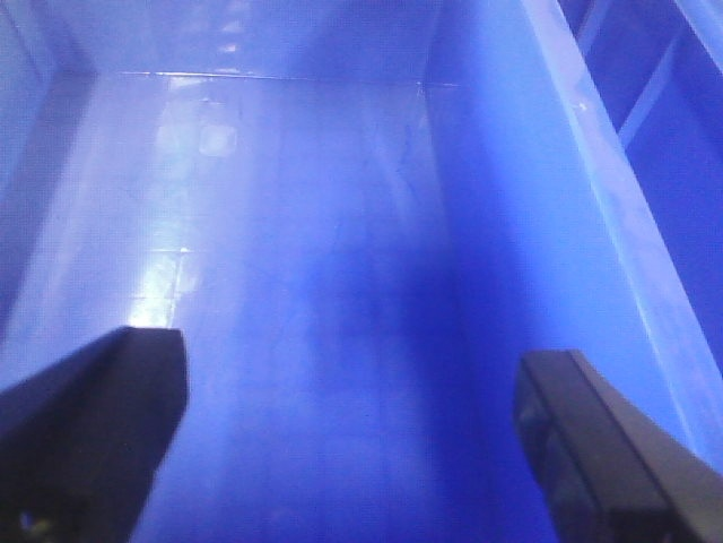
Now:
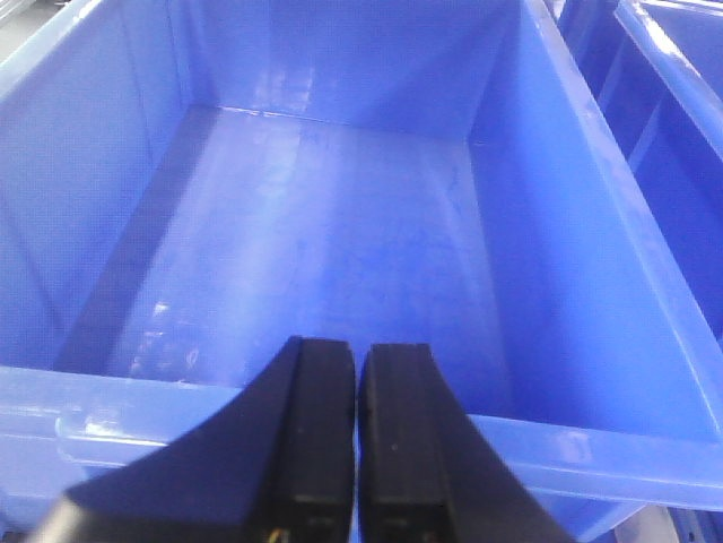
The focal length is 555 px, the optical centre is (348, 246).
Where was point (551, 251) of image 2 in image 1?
[532, 303]
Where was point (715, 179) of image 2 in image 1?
out of view
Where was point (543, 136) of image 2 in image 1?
[516, 120]
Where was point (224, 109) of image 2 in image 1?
[101, 75]
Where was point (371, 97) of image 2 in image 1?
[291, 42]
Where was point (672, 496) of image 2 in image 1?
out of view
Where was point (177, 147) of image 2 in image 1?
[38, 143]
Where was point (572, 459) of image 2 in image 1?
out of view
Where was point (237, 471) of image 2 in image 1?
on the gripper
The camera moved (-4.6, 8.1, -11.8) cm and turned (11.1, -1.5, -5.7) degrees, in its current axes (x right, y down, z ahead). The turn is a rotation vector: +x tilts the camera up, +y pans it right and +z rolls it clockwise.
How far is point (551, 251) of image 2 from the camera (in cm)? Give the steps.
Match in image 1: (532, 303)
Lens distortion: small
Corrected for the turn = (532, 303) rotated by (-11.1, 1.5, 5.7) degrees = (544, 436)
Shift in y = 436 - 251 = 185 px
Pixels from centre = 436 - 246 = 190 px
Depth = (focal length × move down - pixels from centre × move ahead) / shift = (555 × 8.1 - 190 × (-11.8)) / 185 = (4495.5 - (-2242)) / 185 = 6737.5 / 185 = 36.4 cm
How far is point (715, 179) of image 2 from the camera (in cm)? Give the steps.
Match in image 1: out of view, so can't triangulate
Estimated depth ≈ 37.7 cm
